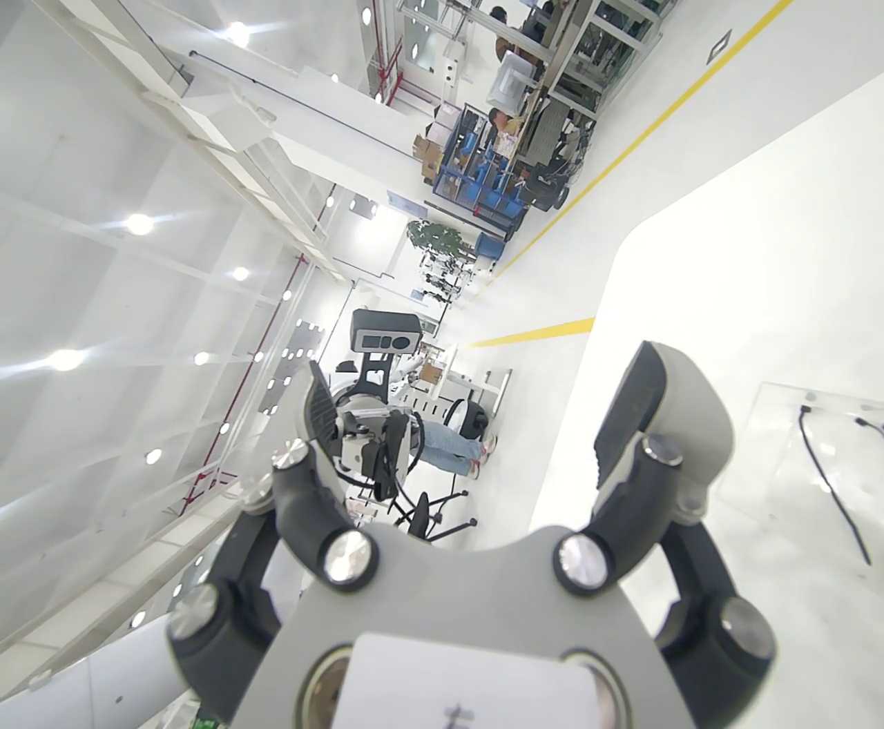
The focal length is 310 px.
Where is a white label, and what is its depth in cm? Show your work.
Pixel: (400, 682)
Endpoints: (344, 681), (593, 681)
Size in pixels = 593 − 344 = 249 px
True size ≈ 3.4 cm
Depth = focal length × true size / size in pixels = 310 × 3.4 / 249 = 4.2 cm
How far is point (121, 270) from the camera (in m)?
3.70
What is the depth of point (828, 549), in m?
0.19
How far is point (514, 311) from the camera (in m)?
3.64
